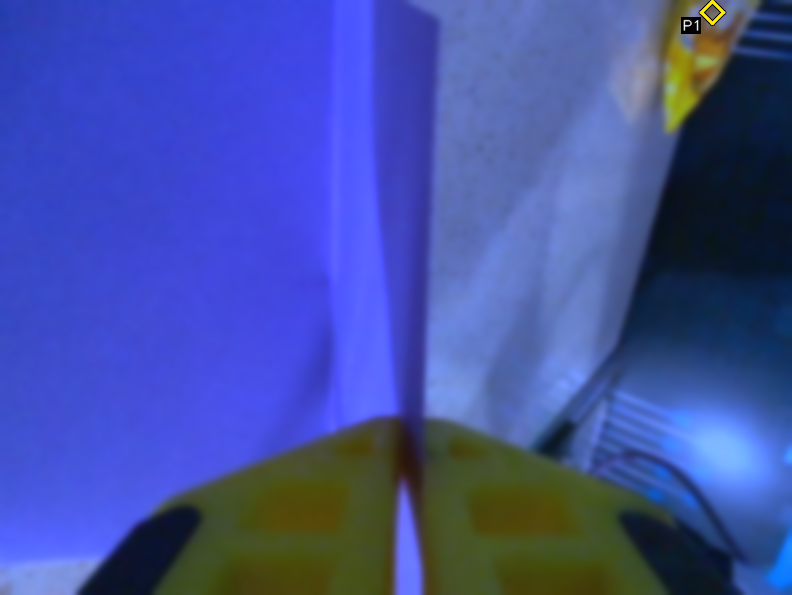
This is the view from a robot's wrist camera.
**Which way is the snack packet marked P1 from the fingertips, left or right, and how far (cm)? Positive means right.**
+19.3

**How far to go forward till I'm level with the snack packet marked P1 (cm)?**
33.5

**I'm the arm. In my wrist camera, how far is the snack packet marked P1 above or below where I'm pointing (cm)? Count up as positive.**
+2.7

